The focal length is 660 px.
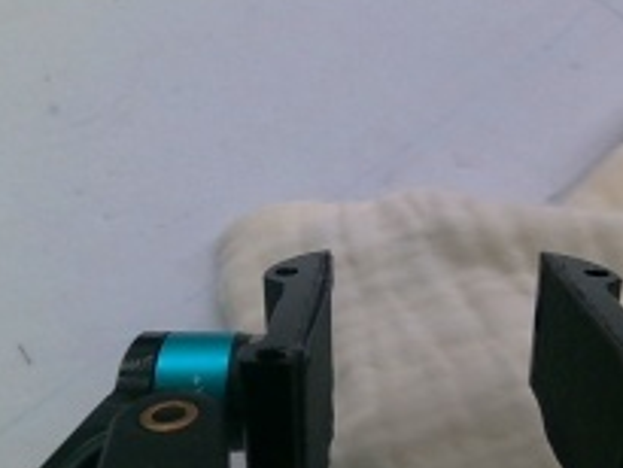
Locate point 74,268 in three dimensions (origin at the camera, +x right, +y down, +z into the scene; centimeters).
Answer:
(-5.5, 0.8, 16.0)

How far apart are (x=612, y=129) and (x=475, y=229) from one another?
0.059 m

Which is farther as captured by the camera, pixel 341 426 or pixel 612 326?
pixel 341 426

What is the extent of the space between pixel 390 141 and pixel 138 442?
0.417 ft

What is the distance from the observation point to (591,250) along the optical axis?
0.494ft

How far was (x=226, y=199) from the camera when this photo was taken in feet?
0.555

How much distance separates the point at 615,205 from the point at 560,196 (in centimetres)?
1.4

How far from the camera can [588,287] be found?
0.090 m

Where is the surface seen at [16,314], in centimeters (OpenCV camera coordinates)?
(-6.6, 1.8, 15.3)

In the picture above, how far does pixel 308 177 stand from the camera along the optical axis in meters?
0.172

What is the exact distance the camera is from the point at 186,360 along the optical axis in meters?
0.082

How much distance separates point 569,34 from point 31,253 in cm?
16.4

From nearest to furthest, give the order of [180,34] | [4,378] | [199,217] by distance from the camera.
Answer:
[4,378]
[199,217]
[180,34]

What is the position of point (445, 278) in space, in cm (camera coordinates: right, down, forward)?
(3.1, 1.0, 14.8)

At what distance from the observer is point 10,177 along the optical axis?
17.5cm

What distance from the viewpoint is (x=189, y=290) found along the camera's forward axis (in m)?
0.155

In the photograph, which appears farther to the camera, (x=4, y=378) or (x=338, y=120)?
(x=338, y=120)

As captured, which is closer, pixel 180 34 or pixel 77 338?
pixel 77 338

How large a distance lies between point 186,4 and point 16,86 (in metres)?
0.055

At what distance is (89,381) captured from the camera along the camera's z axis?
0.144 m

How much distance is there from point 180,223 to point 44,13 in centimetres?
9.0

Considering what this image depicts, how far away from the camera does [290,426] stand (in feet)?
0.244

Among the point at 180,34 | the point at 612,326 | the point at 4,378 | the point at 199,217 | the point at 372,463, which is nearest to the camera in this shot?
the point at 612,326
